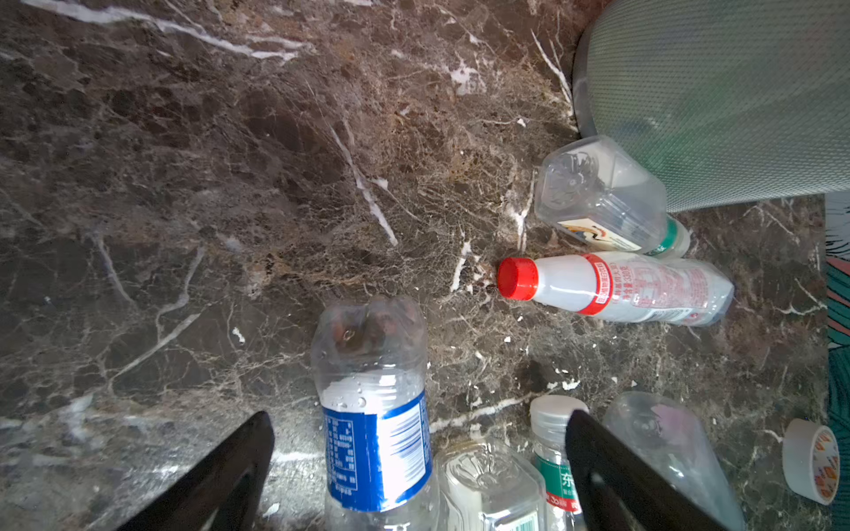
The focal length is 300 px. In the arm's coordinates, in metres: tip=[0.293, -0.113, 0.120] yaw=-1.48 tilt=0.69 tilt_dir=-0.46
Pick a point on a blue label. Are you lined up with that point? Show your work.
Blue label: at (373, 443)
Going straight down, the gripper lands at: (372, 385)
Offset right in the picture: about 0.002 m
Offset up in the picture: about -0.026 m
Picture right, in the arm's axes = (cos(yaw), sin(yaw)) = (cos(-1.48), sin(-1.48)) = (0.091, -0.996)
Picture up, in the arm's axes = (-sin(yaw), cos(yaw)) = (0.996, 0.091)
Move = offset right * picture right + offset up * picture up = 0.002 * (0.091, -0.996) + (-0.026) * (0.996, 0.091) = (-0.026, -0.004) m
Goal = tip + move = (0.293, -0.113) + (-0.026, -0.004) = (0.267, -0.117) m
Distance to move = sqrt((-0.026)^2 + (-0.004)^2) = 0.026 m
Lined up (within 0.02 m)? 0.026 >= 0.02, so no
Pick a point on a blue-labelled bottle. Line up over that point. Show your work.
Blue-labelled bottle: at (370, 341)
Going straight down, the gripper lands at: (372, 385)
Offset right in the picture: about -0.001 m
Offset up in the picture: about 0.018 m
Picture right, in the arm's axes = (cos(yaw), sin(yaw)) = (cos(-1.48), sin(-1.48)) = (0.091, -0.996)
Picture up, in the arm's axes = (-sin(yaw), cos(yaw)) = (0.996, 0.091)
Move = offset right * picture right + offset up * picture up = -0.001 * (0.091, -0.996) + 0.018 * (0.996, 0.091) = (0.018, 0.003) m
Goal = tip + move = (0.293, -0.113) + (0.018, 0.003) = (0.311, -0.110) m
Distance to move = sqrt(0.018^2 + 0.003^2) = 0.018 m
Already lined up (within 0.02 m)? 0.018 < 0.02, so yes
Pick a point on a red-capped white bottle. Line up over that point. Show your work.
Red-capped white bottle: at (609, 284)
Going straight down, the gripper lands at: (372, 385)
Offset right in the picture: about 0.184 m
Offset up in the picture: about 0.044 m
Picture right, in the arm's axes = (cos(yaw), sin(yaw)) = (cos(-1.48), sin(-1.48)) = (0.091, -0.996)
Picture up, in the arm's axes = (-sin(yaw), cos(yaw)) = (0.996, 0.091)
Move = offset right * picture right + offset up * picture up = 0.184 * (0.091, -0.996) + 0.044 * (0.996, 0.091) = (0.061, -0.179) m
Goal = tip + move = (0.293, -0.113) + (0.061, -0.179) = (0.354, -0.292) m
Distance to move = sqrt(0.061^2 + (-0.179)^2) = 0.189 m
Already lined up (within 0.02 m)? 0.189 >= 0.02, so no
